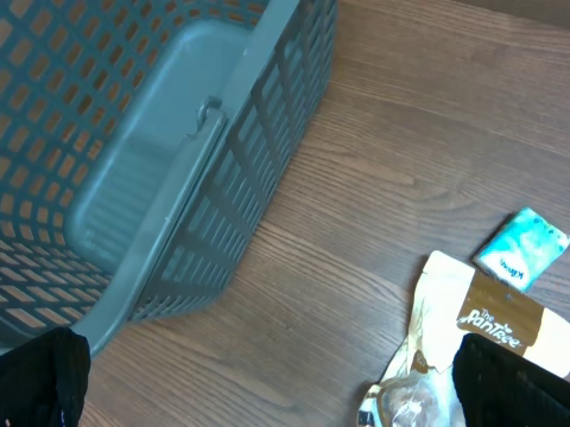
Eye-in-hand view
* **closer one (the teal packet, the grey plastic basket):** the teal packet
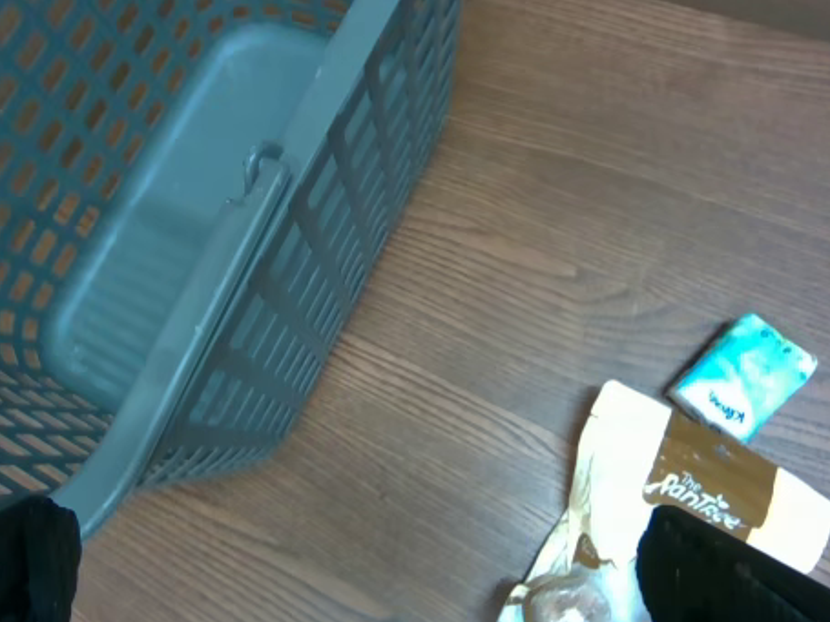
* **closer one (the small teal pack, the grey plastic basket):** the small teal pack
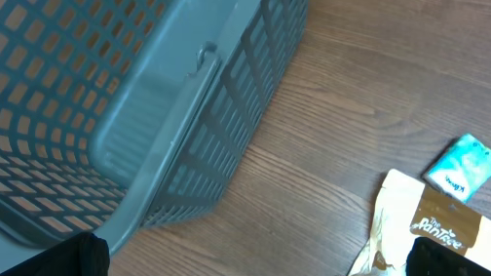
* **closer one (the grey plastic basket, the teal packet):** the teal packet
